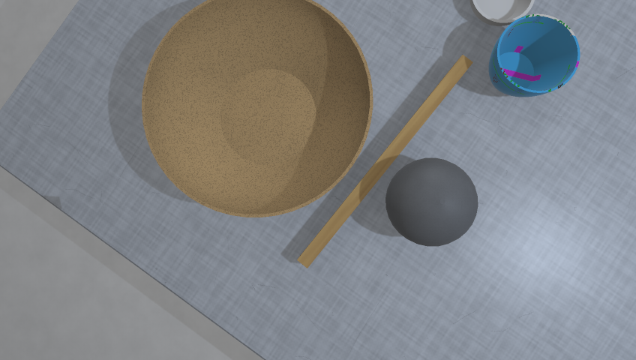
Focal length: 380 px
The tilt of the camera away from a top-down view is 5°.
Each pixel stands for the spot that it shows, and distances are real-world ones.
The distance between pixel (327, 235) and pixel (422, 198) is 8.5 cm.
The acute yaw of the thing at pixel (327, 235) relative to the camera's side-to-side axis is 51°.
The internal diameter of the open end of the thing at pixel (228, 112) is 16.6 cm.
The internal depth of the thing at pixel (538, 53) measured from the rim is 4.1 cm.
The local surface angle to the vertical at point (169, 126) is 36°.
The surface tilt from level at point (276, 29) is 45°.
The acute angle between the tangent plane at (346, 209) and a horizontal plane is 0°.
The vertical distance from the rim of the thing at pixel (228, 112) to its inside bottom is 5.0 cm.
